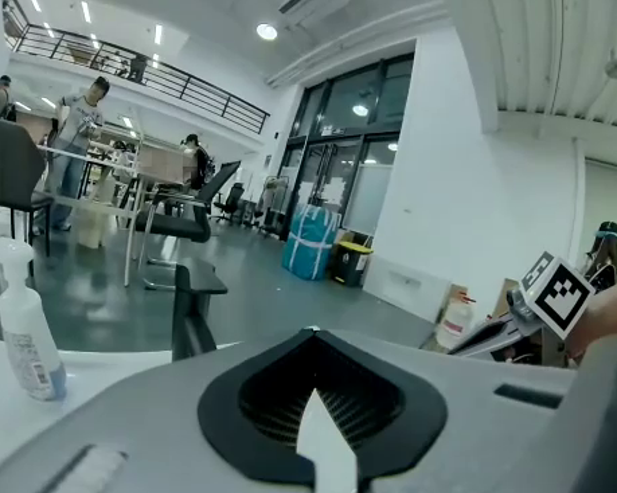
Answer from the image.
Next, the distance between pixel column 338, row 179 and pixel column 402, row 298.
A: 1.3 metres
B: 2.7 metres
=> B: 2.7 metres
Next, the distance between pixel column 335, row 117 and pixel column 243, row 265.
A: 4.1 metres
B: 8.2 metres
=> A: 4.1 metres
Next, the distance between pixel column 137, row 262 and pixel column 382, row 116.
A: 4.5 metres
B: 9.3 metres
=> A: 4.5 metres
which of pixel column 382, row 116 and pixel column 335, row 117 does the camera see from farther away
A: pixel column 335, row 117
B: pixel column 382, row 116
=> A: pixel column 335, row 117
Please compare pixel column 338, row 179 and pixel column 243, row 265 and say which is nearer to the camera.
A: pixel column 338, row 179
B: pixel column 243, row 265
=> B: pixel column 243, row 265
